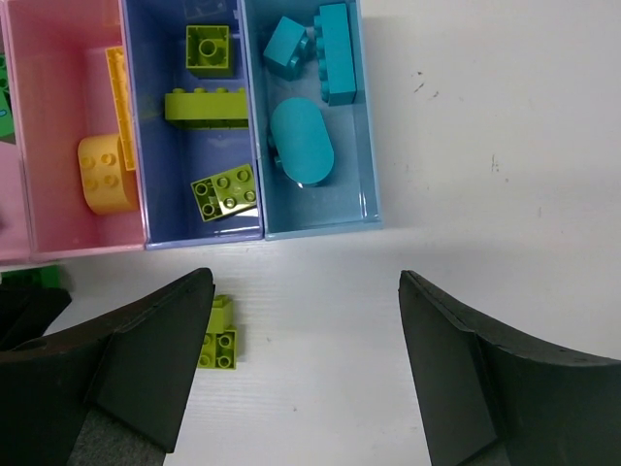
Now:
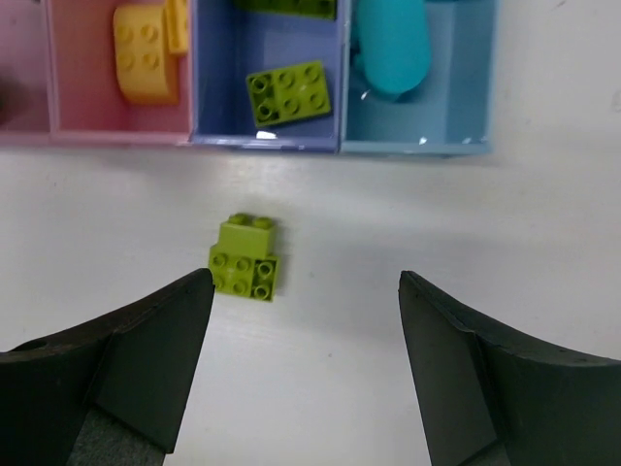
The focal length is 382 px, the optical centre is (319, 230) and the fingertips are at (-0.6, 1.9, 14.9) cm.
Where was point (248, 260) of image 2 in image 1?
[209, 335]
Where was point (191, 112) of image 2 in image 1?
[144, 216]
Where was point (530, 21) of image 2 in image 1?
[414, 110]
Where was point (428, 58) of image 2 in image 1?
[332, 152]
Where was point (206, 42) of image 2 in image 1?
[153, 158]
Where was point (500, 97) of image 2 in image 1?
[400, 172]
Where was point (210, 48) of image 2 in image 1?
[157, 163]
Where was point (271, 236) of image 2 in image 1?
[227, 311]
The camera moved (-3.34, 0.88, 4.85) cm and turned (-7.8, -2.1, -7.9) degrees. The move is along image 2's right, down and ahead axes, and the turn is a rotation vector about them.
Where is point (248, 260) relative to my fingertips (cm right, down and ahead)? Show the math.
In image 1: (209, 335)
Lens distortion: small
Corrected for the turn = (209, 335) rotated by (7.8, 2.1, 7.9) degrees = (217, 266)
Parallax in x = 217 - 248 = -31 px
Pixels from centre = 217 - 319 = -102 px
Depth = (focal length * move right - pixels from centre * move ahead) / parallax = (382 * (-3.34) - (-102) * 4.85) / (-31) = (-1275.88 - (-494.7)) / (-31) = -781.18 / (-31) = 25.2 cm
Right of the camera = (x - centre x) * depth / focal length = (248 - 319) * 25.2 / 382 = -4.7 cm
Down from the camera = (y - centre y) * depth / focal length = (260 - 230) * 25.2 / 382 = 2.0 cm
From the fingertips = (right, down, depth) - fingertips = (-4.7, 2.0, 25.2) - (-0.6, 1.9, 14.9) = (-4.1, 0.1, 10.3) cm
Between the fingers? no
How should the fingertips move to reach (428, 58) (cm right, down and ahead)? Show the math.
In image 1: (332, 152)
Lens distortion: small
Corrected for the turn = (332, 152) rotated by (7.8, 2.1, 7.9) degrees = (361, 99)
Parallax in x = 361 - 428 = -67 px
Pixels from centre = 361 - 319 = 42 px
Depth = (focal length * move right - pixels from centre * move ahead) / parallax = (382 * (-3.34) - 42 * 4.85) / (-67) = (-1275.88 - 203.7) / (-67) = -1479.58 / (-67) = 22.1 cm
Right of the camera = (x - centre x) * depth / focal length = (428 - 319) * 22.1 / 382 = 6.3 cm
Down from the camera = (y - centre y) * depth / focal length = (58 - 230) * 22.1 / 382 = -10.0 cm
From the fingertips = (right, down, depth) - fingertips = (6.3, -10.0, 22.1) - (-0.6, 1.9, 14.9) = (6.9, -11.9, 7.2) cm
Between the fingers? no
